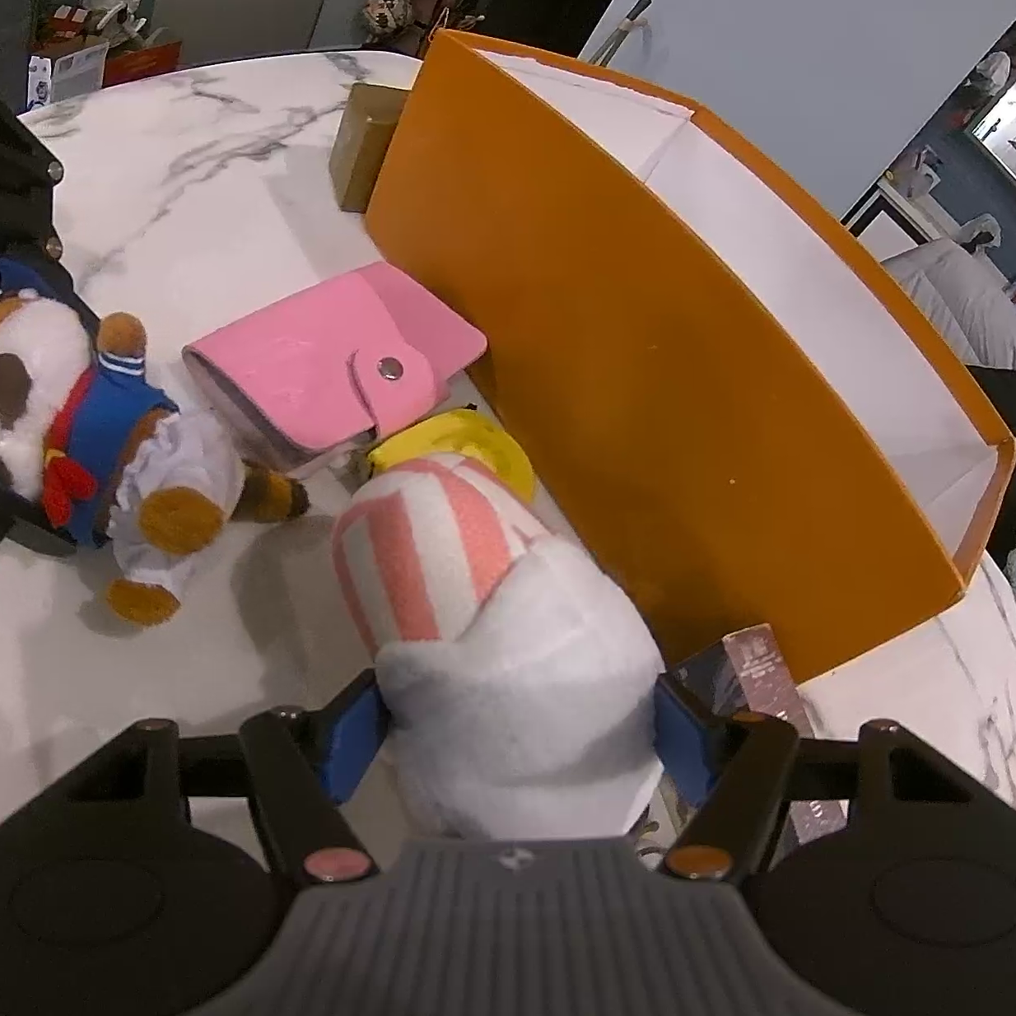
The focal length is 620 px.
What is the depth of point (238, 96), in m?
0.321
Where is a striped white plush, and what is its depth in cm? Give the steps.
Location: (497, 618)
Opposite edges: (379, 687), (636, 611)
Apparent size = √((636 - 379)² + (687 - 611)²) = 268 px
Physical size ≈ 5.7 cm
Depth = focal length × physical size / apparent size = 620 × 5.7 / 268 = 13.2 cm
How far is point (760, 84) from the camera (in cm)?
125.0
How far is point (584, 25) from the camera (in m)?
2.478
